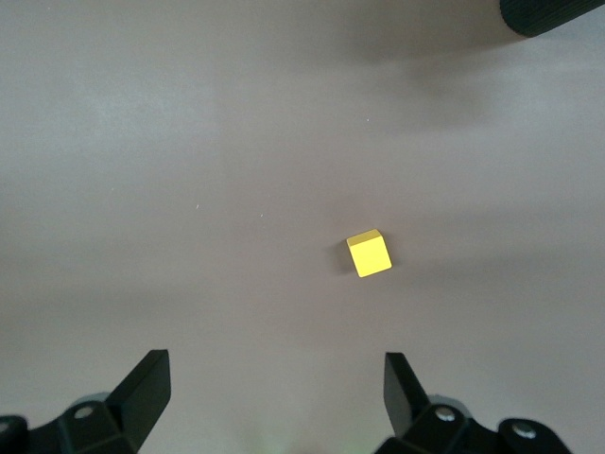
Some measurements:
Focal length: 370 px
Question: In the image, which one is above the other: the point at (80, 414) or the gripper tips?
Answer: the gripper tips

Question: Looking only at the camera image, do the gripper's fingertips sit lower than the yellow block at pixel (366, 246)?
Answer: yes

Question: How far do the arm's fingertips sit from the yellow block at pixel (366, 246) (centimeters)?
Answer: 38

